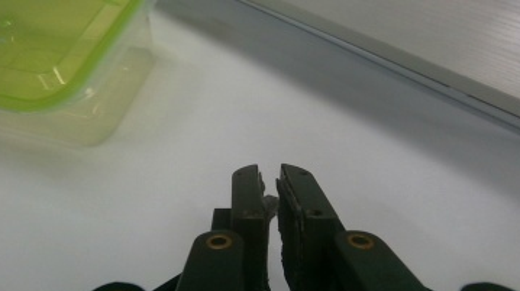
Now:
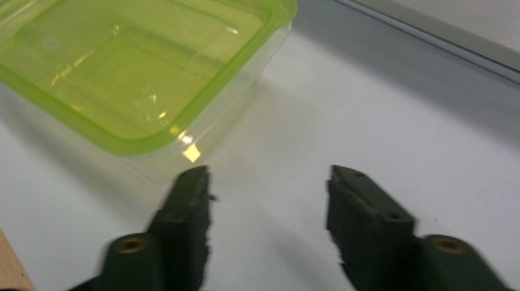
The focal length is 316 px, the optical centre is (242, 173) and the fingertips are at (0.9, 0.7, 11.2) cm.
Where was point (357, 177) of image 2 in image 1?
[247, 224]
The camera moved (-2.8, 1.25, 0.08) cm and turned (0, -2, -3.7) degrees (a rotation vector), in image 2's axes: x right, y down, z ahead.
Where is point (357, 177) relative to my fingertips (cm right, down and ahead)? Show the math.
In image 1: (247, 224)
Lens distortion: small
Without the rotation = (247, 224) rotated by (0, 2, 3.7) degrees = (255, 225)
Shift in x = 255 - 357 = -102 px
Pixels from centre = 255 - 242 = 13 px
Depth = (focal length · move right - pixels from centre · move ahead) / shift = (316 · (-2.8) - 13 · 0.08) / (-102) = (-884.8 - 1.04) / (-102) = -885.84 / (-102) = 8.7 cm
Right of the camera = (x - centre x) · depth / focal length = (357 - 242) · 8.7 / 316 = 3.2 cm
Down from the camera = (y - centre y) · depth / focal length = (177 - 173) · 8.7 / 316 = 0.1 cm
Offset = (right, down, depth) - fingertips = (3.2, 0.1, 8.7) - (0.9, 0.7, 11.2) = (2.3, -0.6, -2.5) cm
Between the fingers? maybe
